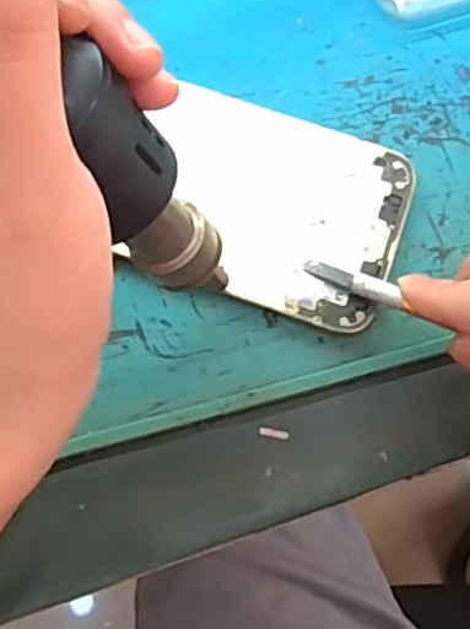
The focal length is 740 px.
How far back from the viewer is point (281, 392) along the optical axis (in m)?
0.274

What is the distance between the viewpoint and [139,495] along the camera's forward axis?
267 mm

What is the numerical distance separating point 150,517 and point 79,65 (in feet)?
0.528

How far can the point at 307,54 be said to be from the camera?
0.307m

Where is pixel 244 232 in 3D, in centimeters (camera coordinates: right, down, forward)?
(0.4, -3.2, 27.8)

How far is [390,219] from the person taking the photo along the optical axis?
0.282 m

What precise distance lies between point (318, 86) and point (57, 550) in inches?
7.99

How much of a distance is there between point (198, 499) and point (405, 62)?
0.646 ft

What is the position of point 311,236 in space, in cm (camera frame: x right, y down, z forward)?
(2.9, -3.1, 28.0)

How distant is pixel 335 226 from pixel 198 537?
0.398ft

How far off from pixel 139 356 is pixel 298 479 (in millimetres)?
72

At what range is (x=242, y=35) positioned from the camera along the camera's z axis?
0.310 metres

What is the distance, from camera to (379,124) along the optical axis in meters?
0.299

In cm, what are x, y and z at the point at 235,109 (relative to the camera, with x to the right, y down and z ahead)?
(0.0, -8.3, 29.1)

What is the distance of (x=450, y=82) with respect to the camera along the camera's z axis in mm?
303

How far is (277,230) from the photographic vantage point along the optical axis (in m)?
0.280

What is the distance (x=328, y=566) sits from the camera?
18.70 inches

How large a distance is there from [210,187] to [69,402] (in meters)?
0.124
